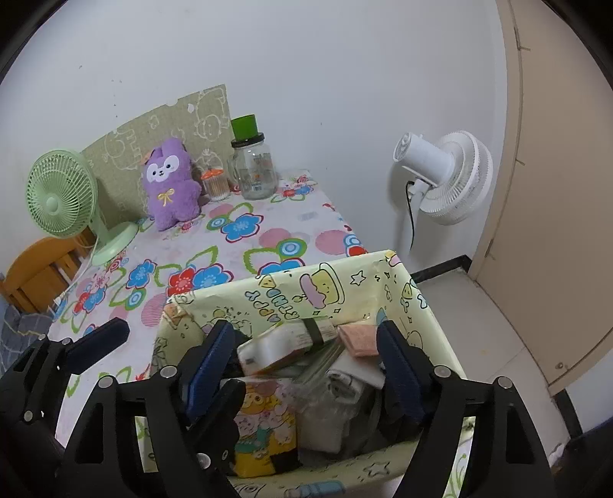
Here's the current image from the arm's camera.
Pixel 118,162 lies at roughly 0.455 m from the camera.
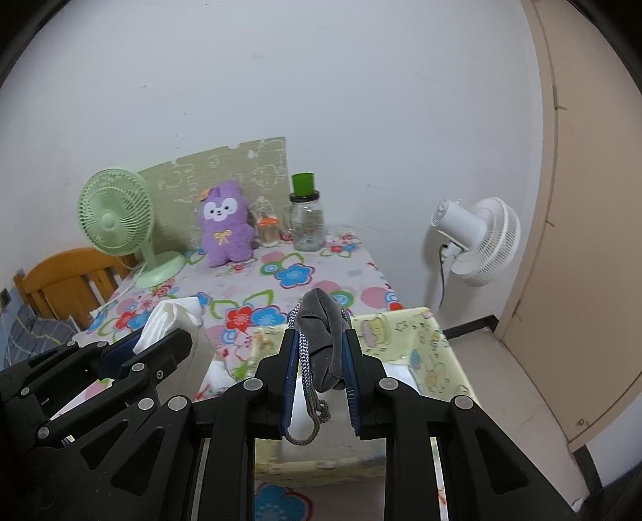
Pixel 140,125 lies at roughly 0.465 m from the camera.
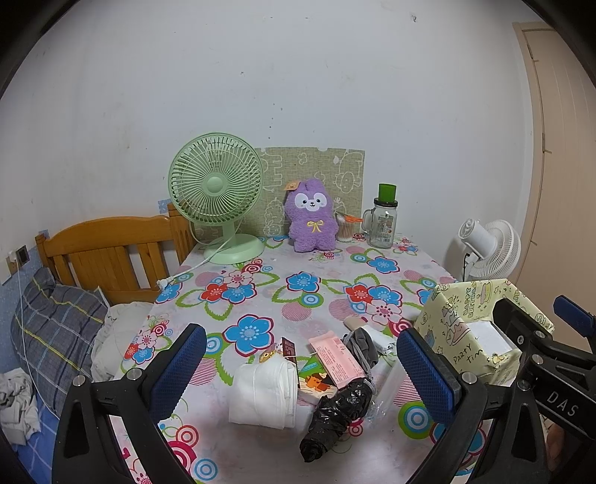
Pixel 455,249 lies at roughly 0.862 m from the camera.
